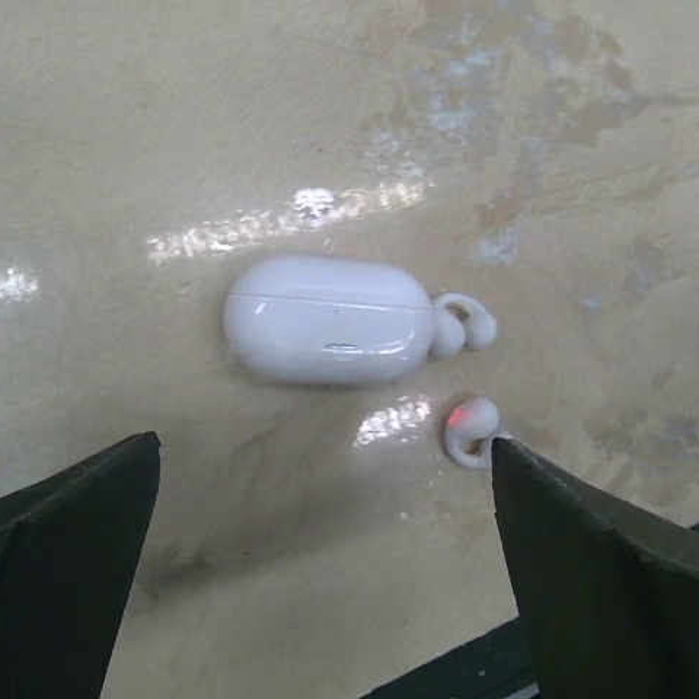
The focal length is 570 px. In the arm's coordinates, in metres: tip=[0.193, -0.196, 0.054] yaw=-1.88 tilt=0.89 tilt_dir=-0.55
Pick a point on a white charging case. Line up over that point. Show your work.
White charging case: at (310, 319)
Where the gripper would land: (290, 428)
Gap right in the picture: about 0.000 m
Gap up in the picture: about 0.035 m
Picture right, in the arm's axes = (cos(yaw), sin(yaw)) = (cos(-1.88), sin(-1.88)) = (-0.304, -0.953)
Picture up, in the arm's axes = (-sin(yaw), cos(yaw)) = (0.953, -0.304)
Move = gap right * picture right + gap up * picture up = 0.000 * (-0.304, -0.953) + 0.035 * (0.953, -0.304) = (0.033, -0.011) m
Goal = tip + move = (0.193, -0.196) + (0.033, -0.011) = (0.226, -0.207) m
Length of the move = sqrt(0.033^2 + (-0.011)^2) = 0.035 m
Lined up before the move (within 0.02 m)? 0.035 >= 0.02, so no
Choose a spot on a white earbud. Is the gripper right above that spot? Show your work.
White earbud: at (472, 423)
Where the gripper would land: (290, 428)
Gap right in the picture: about 0.062 m
Gap up in the picture: about 0.001 m
Picture right, in the arm's axes = (cos(yaw), sin(yaw)) = (cos(-1.88), sin(-1.88)) = (-0.304, -0.953)
Picture up, in the arm's axes = (-sin(yaw), cos(yaw)) = (0.953, -0.304)
Move = gap right * picture right + gap up * picture up = 0.062 * (-0.304, -0.953) + 0.001 * (0.953, -0.304) = (-0.018, -0.059) m
Goal = tip + move = (0.193, -0.196) + (-0.018, -0.059) = (0.175, -0.255) m
Length of the move = sqrt((-0.018)^2 + (-0.059)^2) = 0.062 m
Lined up (within 0.02 m)? 0.062 >= 0.02, so no
